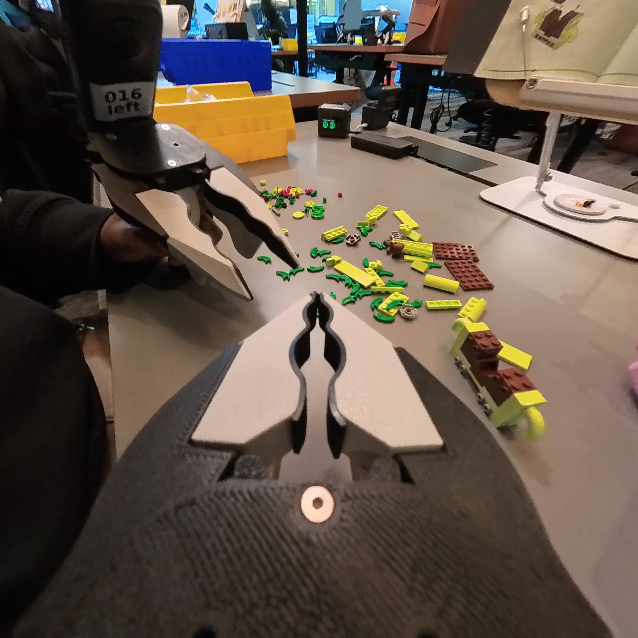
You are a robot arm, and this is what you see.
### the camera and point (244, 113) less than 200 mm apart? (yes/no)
No.

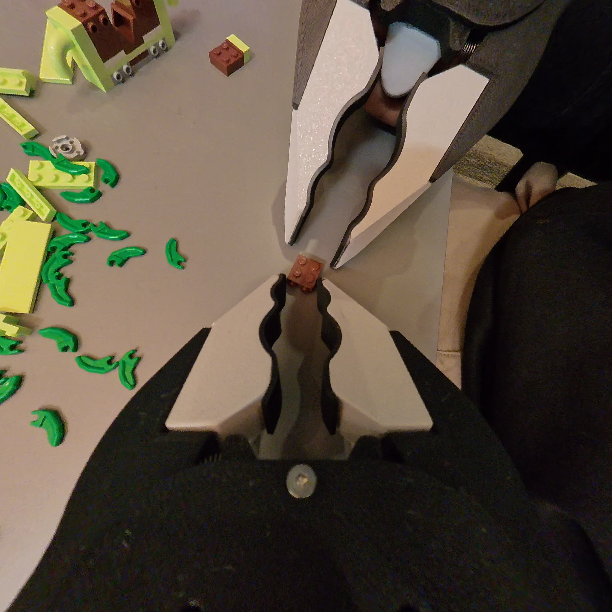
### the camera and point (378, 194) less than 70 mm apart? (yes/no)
No.

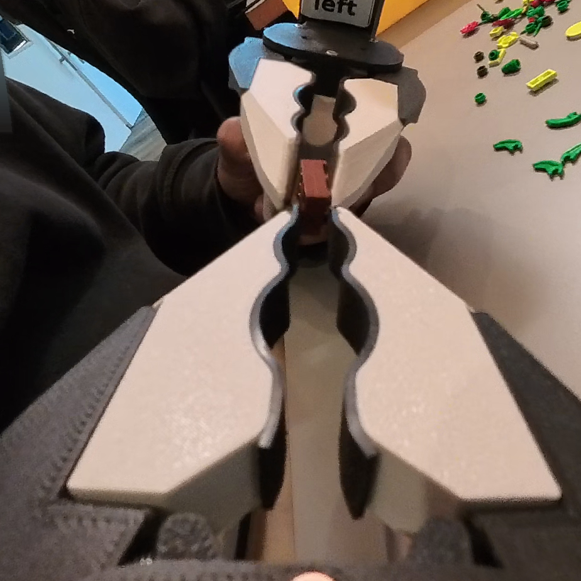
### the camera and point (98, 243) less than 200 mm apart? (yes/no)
No.

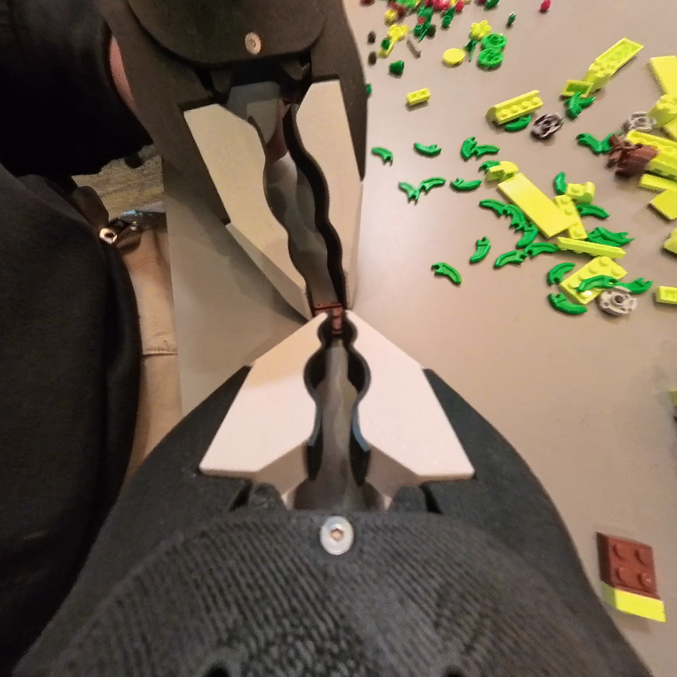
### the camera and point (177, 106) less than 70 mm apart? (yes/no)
No.

